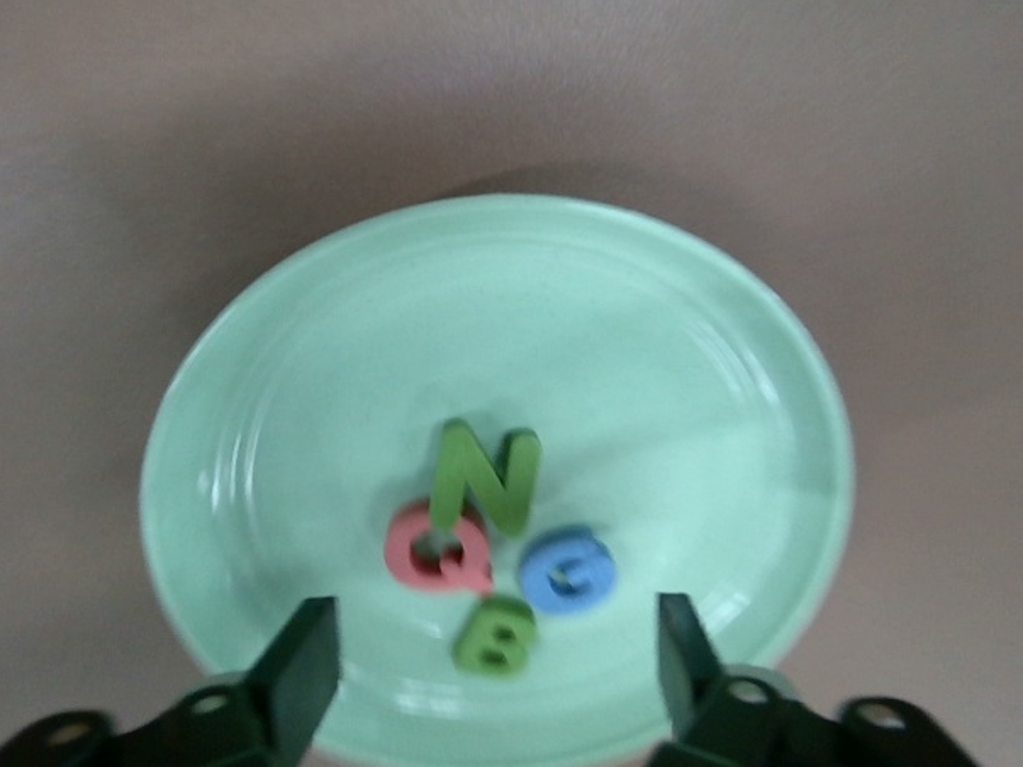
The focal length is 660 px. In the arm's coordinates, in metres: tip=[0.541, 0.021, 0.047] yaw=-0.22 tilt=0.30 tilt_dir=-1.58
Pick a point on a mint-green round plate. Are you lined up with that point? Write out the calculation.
Mint-green round plate: pixel (301, 357)
Where the gripper would land: (494, 528)
Gap right in the image ≈ -0.050 m
Gap up in the image ≈ 0.054 m
Image right, in the arm's axes = (cos(yaw), sin(yaw)) = (cos(-0.22), sin(-0.22)) = (0.976, -0.218)
Image up, in the arm's axes = (-sin(yaw), cos(yaw)) = (0.218, 0.976)
Move = gap right × image right + gap up × image up = -0.050 × (0.976, -0.218) + 0.054 × (0.218, 0.976) = (-0.037, 0.064) m
Target = tip + move = (0.541, 0.021) + (-0.037, 0.064) = (0.504, 0.085) m
Distance to move = √((-0.037)² + 0.064²) = 0.074 m
Lined up (within 0.02 m)? 0.074 ≥ 0.02, so no
